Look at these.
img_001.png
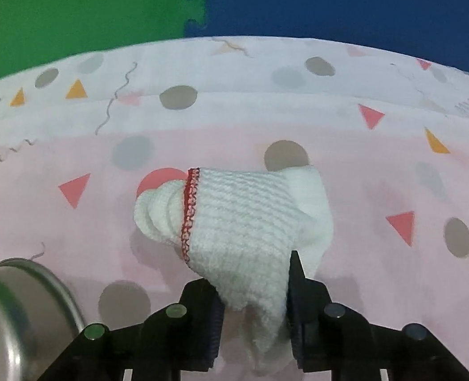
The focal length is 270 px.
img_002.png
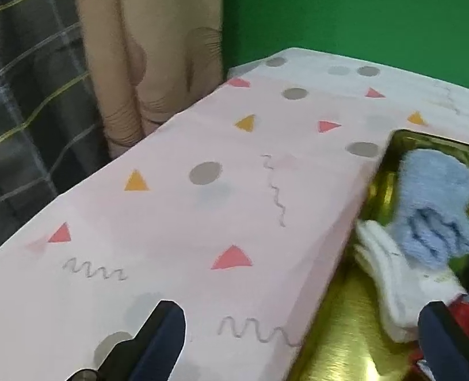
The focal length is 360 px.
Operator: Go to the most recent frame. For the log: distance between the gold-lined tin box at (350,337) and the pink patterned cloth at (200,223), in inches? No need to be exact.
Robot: 6 inches
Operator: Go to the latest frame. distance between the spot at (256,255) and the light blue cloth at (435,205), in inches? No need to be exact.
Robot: 5 inches
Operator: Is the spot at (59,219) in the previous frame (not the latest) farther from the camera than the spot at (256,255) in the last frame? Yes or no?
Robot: no
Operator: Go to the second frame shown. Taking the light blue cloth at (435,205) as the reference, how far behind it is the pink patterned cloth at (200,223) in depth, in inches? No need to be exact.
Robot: 4 inches
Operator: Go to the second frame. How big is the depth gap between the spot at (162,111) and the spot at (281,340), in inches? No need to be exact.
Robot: 12 inches
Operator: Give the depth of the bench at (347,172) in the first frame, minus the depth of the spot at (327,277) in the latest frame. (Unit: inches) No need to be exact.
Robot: -2 inches
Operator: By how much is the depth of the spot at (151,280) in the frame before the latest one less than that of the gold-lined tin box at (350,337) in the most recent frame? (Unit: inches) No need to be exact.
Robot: 2 inches
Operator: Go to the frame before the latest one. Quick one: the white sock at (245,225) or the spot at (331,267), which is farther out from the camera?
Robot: the spot at (331,267)
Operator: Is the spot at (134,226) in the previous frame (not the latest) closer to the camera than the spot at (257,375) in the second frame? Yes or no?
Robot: yes
